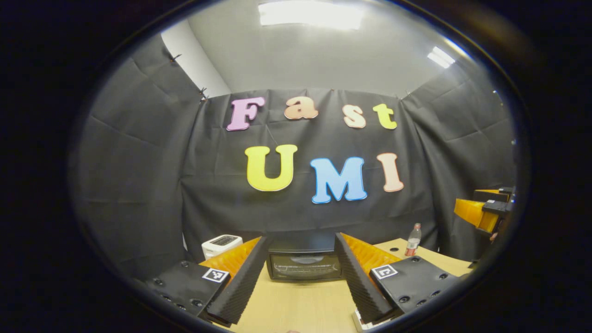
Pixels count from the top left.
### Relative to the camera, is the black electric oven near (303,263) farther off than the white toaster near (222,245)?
Nope.

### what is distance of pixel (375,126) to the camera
Around 105.2 cm.

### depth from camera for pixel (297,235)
Around 84.3 cm.

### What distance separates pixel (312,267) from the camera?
Around 45.1 cm.

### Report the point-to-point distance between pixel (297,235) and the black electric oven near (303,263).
Around 39.4 cm.

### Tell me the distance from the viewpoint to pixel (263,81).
Around 217.0 cm.

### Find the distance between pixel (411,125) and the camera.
Around 101.7 cm.

